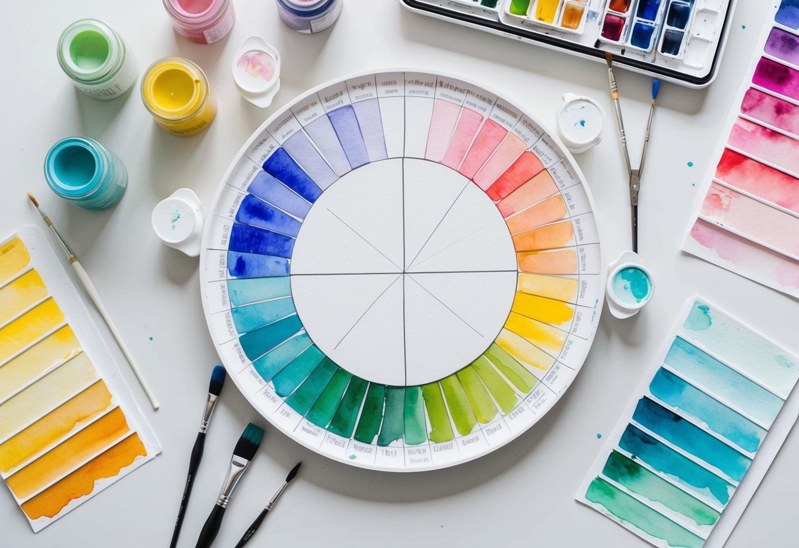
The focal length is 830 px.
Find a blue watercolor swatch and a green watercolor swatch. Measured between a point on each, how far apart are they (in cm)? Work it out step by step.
Blue watercolor swatch: at (707, 411), depth ≈ 59.9 cm
Green watercolor swatch: at (657, 489), depth ≈ 60.2 cm
Offset in the image plane ≈ 6.8 cm
Depth offset = 60.2 - 59.9 = 0.3 cm
Total distance = sqrt(offset in the image plane^2 + depth offset^2) = sqrt(6.8^2 + 0.3^2) = 6.8 cm
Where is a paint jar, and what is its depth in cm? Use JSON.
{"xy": [85, 173], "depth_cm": 59.5}
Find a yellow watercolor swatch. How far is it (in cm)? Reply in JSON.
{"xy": [83, 479], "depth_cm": 61.0}
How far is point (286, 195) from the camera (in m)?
0.586
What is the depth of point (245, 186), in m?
0.588
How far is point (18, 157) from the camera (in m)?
0.615
